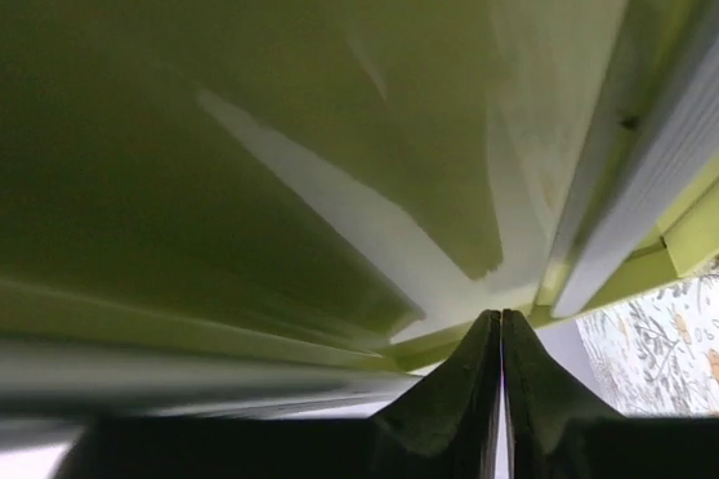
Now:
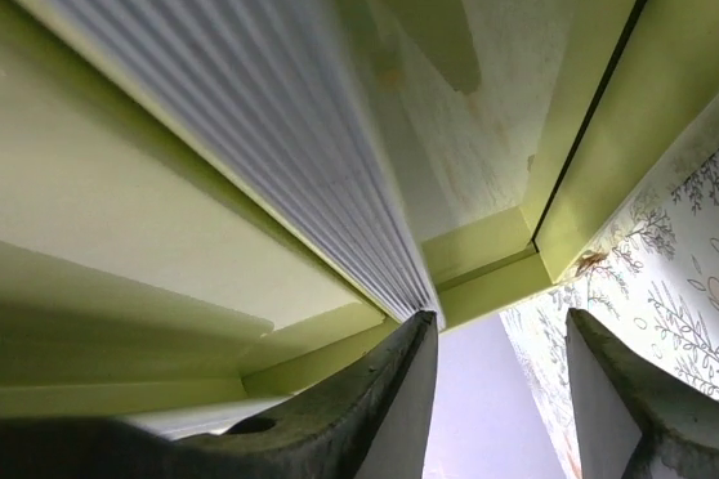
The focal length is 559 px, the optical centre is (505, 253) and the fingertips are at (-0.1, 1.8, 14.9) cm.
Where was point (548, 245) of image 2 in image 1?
[681, 239]
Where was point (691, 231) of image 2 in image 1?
out of view
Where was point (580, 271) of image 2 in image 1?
[713, 265]
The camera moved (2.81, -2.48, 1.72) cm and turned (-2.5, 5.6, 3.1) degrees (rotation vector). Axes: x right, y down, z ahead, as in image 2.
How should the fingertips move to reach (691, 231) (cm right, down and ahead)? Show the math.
Same point in image 1: out of view, so can't triangulate
Depth ≈ 13.4 cm
Right of the camera = (x - centre x) × depth / focal length = (691 - 505) × 13.4 / 559 = 4.5 cm
Down from the camera = (y - centre y) × depth / focal length = (231 - 253) × 13.4 / 559 = -0.5 cm
From the fingertips = (right, down, depth) - fingertips = (4.5, -0.5, 13.4) - (-0.1, 1.8, 14.9) = (4.6, -2.3, -1.5) cm
Between the fingers? no
